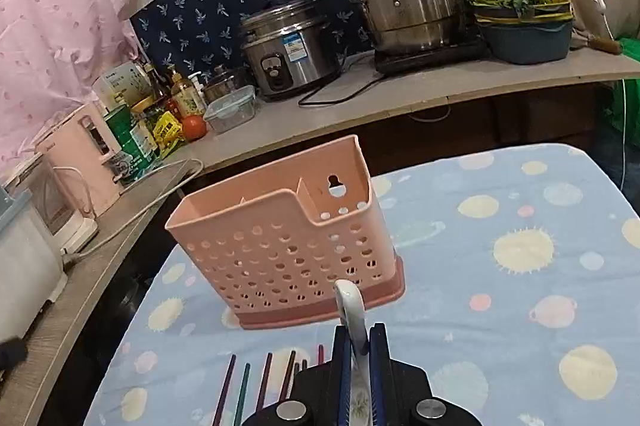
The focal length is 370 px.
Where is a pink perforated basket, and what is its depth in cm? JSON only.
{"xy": [293, 258], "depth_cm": 31.3}
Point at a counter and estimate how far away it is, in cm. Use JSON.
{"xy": [418, 97], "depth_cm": 66.6}
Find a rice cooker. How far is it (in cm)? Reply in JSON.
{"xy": [290, 47], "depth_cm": 84.6}
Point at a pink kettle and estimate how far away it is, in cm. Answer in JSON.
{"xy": [75, 151], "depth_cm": 62.5}
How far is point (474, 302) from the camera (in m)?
0.31
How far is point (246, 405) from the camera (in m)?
0.30
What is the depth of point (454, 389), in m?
0.26
